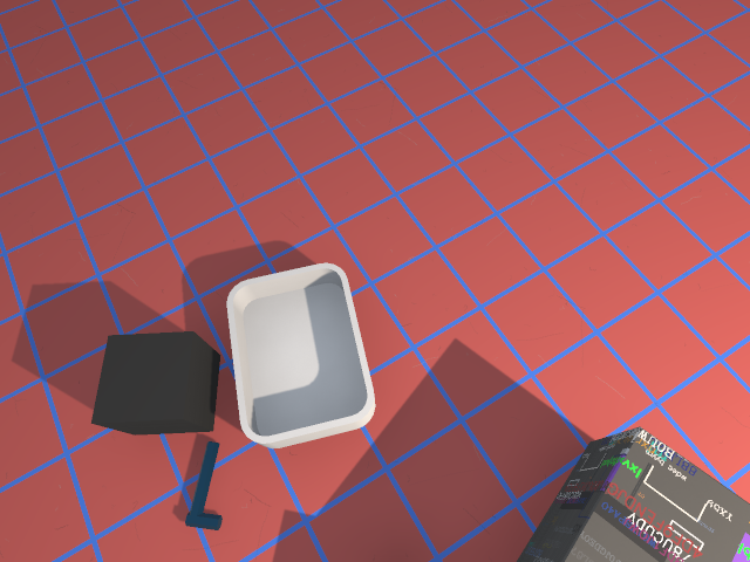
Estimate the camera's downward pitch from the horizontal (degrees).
65
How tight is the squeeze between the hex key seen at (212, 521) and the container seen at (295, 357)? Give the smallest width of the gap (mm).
20
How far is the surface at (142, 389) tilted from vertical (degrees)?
90
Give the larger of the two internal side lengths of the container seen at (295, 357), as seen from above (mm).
93
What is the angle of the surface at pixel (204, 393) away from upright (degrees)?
0
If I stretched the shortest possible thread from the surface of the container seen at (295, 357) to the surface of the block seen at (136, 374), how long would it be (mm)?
14
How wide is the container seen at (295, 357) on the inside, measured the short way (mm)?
68
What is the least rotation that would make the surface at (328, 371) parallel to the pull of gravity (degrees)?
90
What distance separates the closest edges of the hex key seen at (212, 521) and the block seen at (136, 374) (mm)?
6
